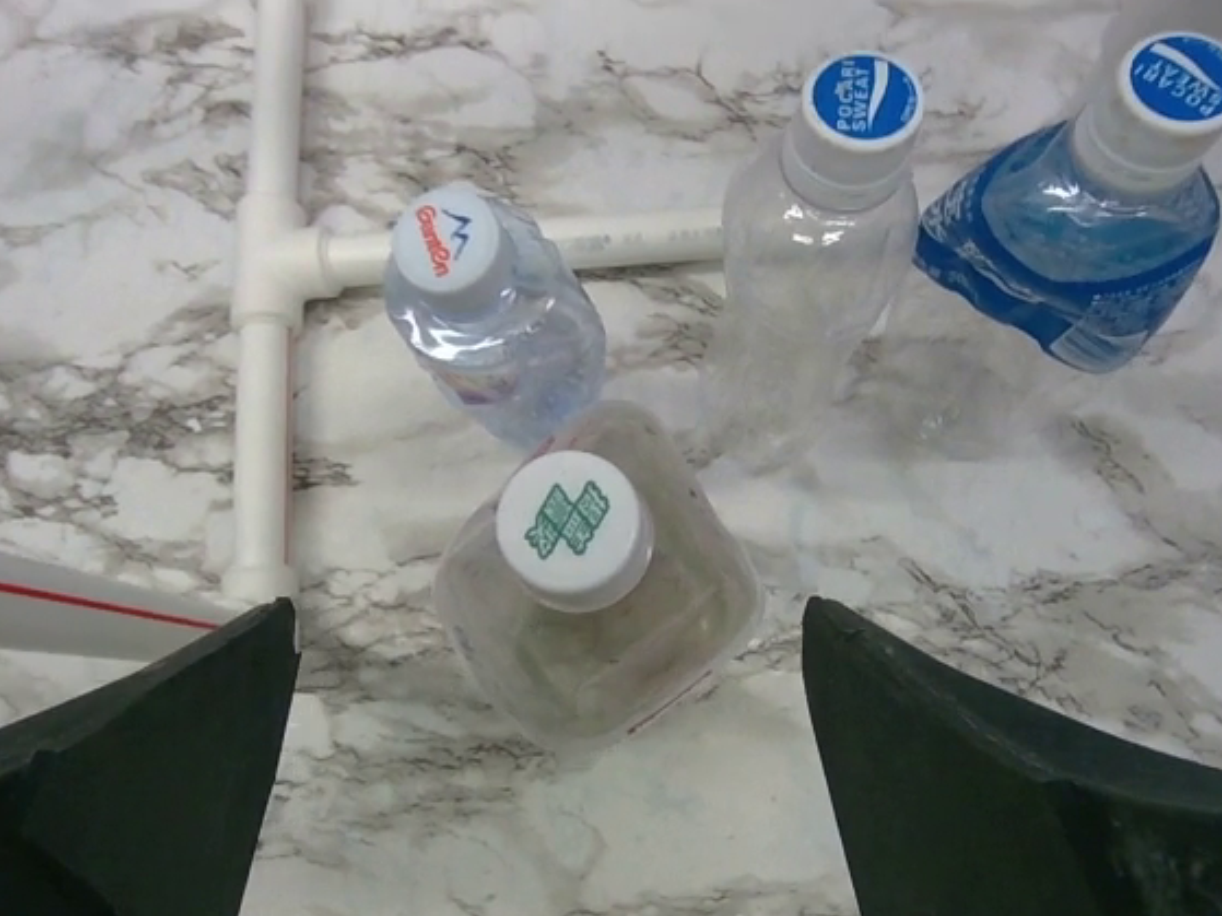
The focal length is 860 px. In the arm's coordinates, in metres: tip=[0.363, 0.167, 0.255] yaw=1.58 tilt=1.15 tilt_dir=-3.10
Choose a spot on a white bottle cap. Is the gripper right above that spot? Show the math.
White bottle cap: at (1144, 134)
Where the gripper would land: (575, 653)
Offset right in the picture: about 0.141 m
Offset up in the picture: about 0.120 m
Picture right, in the arm's axes = (cos(yaw), sin(yaw)) = (cos(1.58), sin(1.58)) = (-0.009, 1.000)
Picture up, in the arm's axes = (-sin(yaw), cos(yaw)) = (-1.000, -0.009)
Move = offset right * picture right + offset up * picture up = 0.141 * (-0.009, 1.000) + 0.120 * (-1.000, -0.009) = (-0.121, 0.140) m
Target = tip + move = (0.363, 0.167) + (-0.121, 0.140) = (0.242, 0.307) m
Length of the move = sqrt((-0.121)^2 + 0.140^2) = 0.185 m
Lined up (within 0.02 m)? 0.185 >= 0.02, so no
